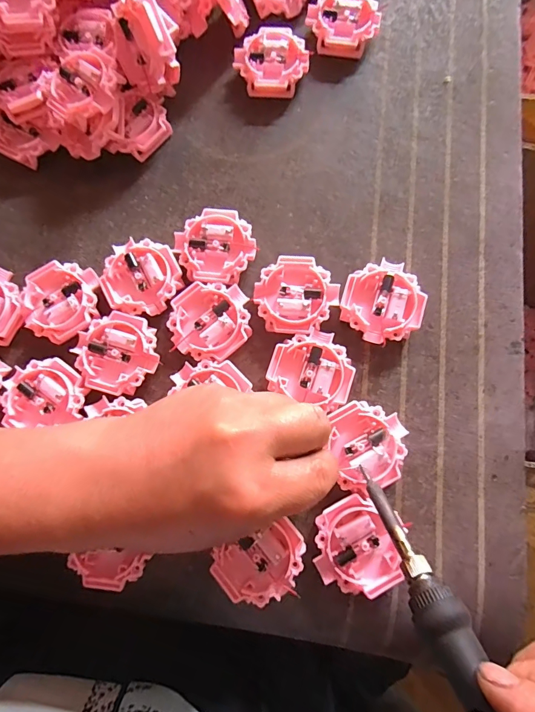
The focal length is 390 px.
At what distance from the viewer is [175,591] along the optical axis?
24.3 cm

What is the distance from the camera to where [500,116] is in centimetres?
29.3

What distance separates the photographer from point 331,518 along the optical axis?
233mm

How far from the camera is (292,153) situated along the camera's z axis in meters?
0.30

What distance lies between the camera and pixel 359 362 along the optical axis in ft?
0.86

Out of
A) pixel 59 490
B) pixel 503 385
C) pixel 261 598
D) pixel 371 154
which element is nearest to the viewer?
pixel 59 490

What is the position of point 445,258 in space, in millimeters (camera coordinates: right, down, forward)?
(125, -68, 274)

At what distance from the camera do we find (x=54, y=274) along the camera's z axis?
0.27m

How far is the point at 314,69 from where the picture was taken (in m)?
0.31

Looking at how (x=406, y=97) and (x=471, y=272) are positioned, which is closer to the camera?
(x=471, y=272)

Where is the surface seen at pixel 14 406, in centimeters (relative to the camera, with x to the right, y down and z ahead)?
(-16.3, 3.3, 25.2)

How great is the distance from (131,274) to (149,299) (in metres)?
0.02

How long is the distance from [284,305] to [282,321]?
1.1cm

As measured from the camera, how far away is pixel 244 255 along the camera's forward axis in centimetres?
26.4

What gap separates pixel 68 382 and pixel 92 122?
0.607 feet

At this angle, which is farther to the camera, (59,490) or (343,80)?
(343,80)

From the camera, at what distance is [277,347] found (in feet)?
0.83

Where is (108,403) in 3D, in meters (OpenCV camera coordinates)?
(-0.102, 0.030, 0.251)

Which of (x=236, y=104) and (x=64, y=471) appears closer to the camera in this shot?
(x=64, y=471)

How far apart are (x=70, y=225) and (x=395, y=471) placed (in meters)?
0.28

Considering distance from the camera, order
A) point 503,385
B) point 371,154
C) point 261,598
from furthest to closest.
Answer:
point 371,154, point 503,385, point 261,598

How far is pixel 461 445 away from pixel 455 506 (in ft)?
0.12

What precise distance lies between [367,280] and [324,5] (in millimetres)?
225
